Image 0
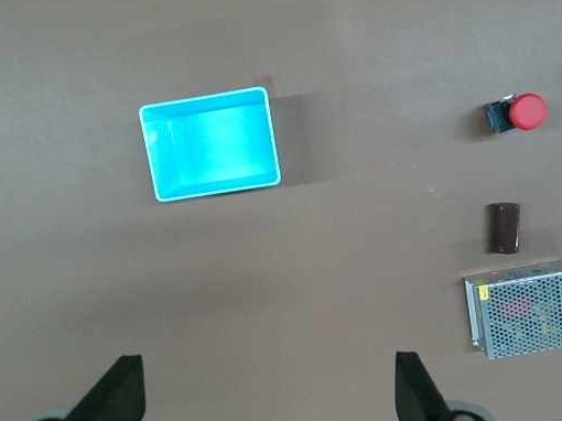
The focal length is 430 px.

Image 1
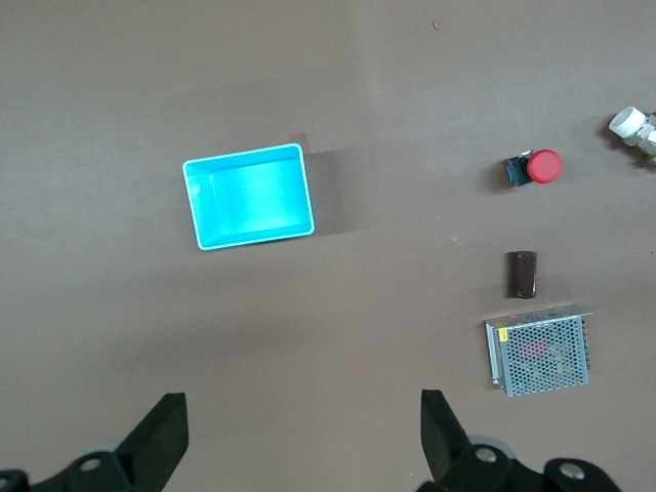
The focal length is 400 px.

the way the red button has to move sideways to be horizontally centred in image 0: left.
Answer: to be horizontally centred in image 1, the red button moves left.
